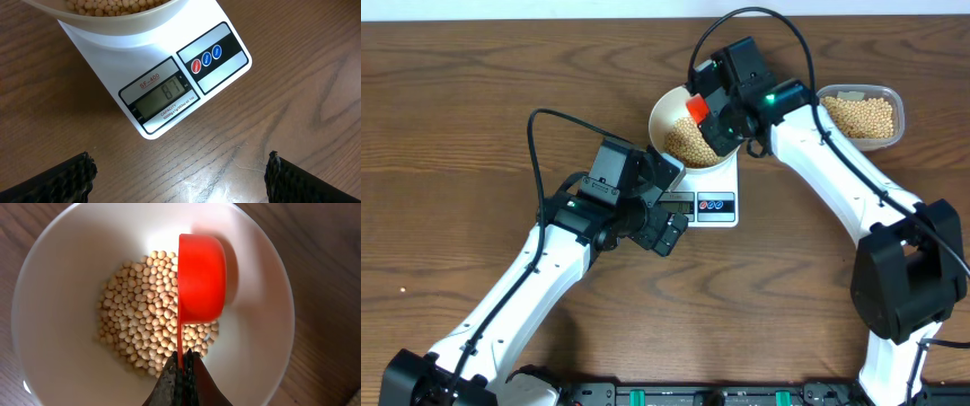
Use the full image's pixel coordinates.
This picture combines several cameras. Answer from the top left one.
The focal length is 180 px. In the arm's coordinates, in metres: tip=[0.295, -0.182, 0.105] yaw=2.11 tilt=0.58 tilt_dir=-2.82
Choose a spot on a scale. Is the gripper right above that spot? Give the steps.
Scale: pixel (225, 68)
Where the gripper would land: (166, 142)
Error right in the image: about 0.065 m
Error up in the image: about 0.085 m
Image right, in the arm's axes = (cos(yaw), sin(yaw)) = (cos(2.11), sin(2.11)) = (-0.513, 0.858)
Image up, in the arm's axes = (-sin(yaw), cos(yaw)) = (-0.858, -0.513)
Move = error right * image right + error up * image up = 0.065 * (-0.513, 0.858) + 0.085 * (-0.858, -0.513) = (-0.106, 0.012) m
Goal = tip + move = (0.295, -0.182) + (-0.106, 0.012) = (0.189, -0.170) m
Distance to move = sqrt((-0.106)^2 + 0.012^2) = 0.107 m
Lined up (within 0.02 m)? 0.107 >= 0.02, so no
